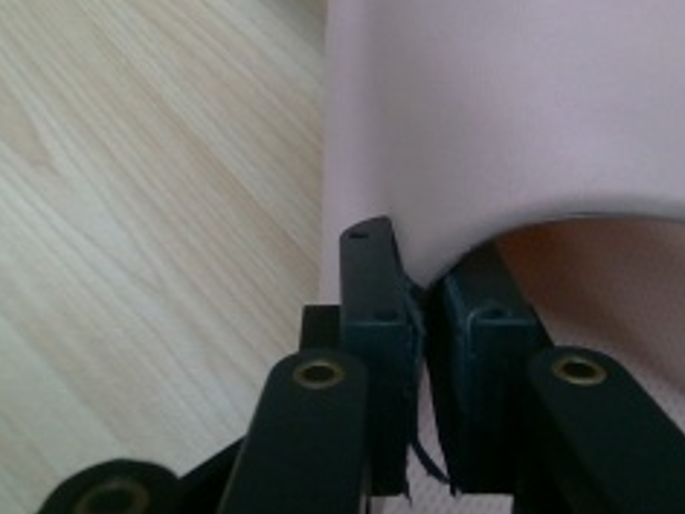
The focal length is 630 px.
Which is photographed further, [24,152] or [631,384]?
[24,152]

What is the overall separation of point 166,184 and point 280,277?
0.044 m

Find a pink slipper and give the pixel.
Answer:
(596, 62)

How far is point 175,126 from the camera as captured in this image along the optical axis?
0.191m

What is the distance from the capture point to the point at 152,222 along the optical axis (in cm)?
18.9

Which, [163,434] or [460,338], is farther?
[163,434]

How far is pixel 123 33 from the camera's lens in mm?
193

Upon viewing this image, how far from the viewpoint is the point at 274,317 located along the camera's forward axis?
0.609ft

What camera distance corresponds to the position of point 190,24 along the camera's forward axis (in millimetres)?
193

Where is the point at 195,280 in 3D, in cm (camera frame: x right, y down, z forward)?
(-4.3, 0.7, 18.7)

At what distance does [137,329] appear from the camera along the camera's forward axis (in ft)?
0.612

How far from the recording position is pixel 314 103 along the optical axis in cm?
19.0

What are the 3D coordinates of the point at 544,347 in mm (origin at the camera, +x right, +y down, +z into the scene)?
(25, 11, 77)

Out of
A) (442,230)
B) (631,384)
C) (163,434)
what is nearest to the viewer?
(631,384)

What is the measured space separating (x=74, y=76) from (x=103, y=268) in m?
0.060

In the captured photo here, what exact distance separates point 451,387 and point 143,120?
0.472 ft

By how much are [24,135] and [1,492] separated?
0.342ft

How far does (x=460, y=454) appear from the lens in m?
0.080
